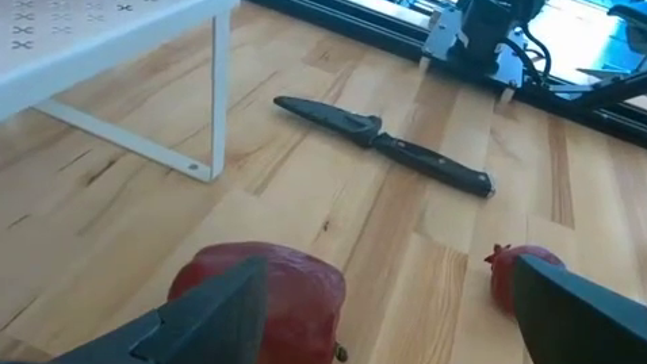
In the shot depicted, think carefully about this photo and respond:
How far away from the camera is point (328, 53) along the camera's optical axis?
0.515m

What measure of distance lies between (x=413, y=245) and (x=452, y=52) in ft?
1.033

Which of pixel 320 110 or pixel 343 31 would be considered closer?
pixel 320 110

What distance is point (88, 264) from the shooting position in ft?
0.827

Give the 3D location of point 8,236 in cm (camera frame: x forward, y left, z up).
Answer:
(25.7, 17.6, -3.1)

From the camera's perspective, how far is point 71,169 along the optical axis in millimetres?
305

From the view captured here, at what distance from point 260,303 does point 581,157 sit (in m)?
0.460

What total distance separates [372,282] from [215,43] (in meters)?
0.169

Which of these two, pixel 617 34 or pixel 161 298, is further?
pixel 617 34

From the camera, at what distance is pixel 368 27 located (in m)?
0.553

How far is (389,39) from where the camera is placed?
0.548 meters

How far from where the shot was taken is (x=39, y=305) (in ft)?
0.754

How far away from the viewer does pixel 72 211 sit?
278 mm

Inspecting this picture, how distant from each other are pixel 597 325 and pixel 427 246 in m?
0.242

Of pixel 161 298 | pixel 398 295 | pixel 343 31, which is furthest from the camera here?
pixel 343 31

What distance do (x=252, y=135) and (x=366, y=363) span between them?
0.686 feet

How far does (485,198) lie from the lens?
36.5 cm

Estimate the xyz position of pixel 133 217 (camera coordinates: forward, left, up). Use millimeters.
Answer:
(283, 118, -22)

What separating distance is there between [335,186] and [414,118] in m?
0.148

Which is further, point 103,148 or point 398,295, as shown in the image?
point 103,148

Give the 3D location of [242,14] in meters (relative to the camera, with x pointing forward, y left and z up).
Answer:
(0.551, 0.097, 0.205)

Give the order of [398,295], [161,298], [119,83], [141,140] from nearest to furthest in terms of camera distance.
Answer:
[161,298] < [398,295] < [141,140] < [119,83]

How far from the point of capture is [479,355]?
0.818 ft
